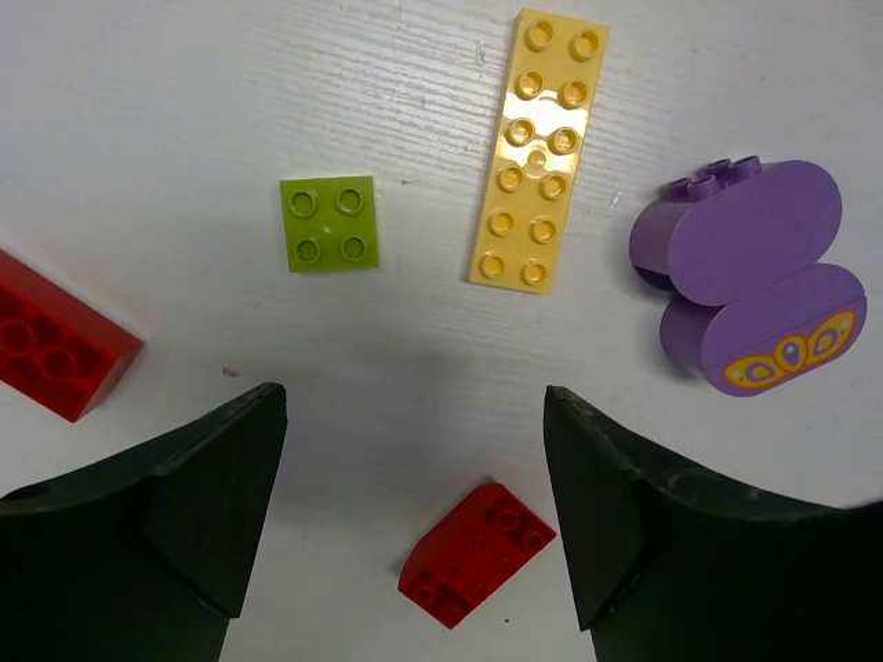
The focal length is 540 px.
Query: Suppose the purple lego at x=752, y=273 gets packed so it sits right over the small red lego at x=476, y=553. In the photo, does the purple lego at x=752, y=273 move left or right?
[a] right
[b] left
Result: b
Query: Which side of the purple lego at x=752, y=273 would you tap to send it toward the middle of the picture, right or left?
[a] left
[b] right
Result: b
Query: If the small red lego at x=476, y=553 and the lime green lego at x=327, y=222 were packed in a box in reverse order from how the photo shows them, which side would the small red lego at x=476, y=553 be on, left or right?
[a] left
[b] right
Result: a
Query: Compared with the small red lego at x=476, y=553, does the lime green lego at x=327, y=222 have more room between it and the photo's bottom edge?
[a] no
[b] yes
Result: b
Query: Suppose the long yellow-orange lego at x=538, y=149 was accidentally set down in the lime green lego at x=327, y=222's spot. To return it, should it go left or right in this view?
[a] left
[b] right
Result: b
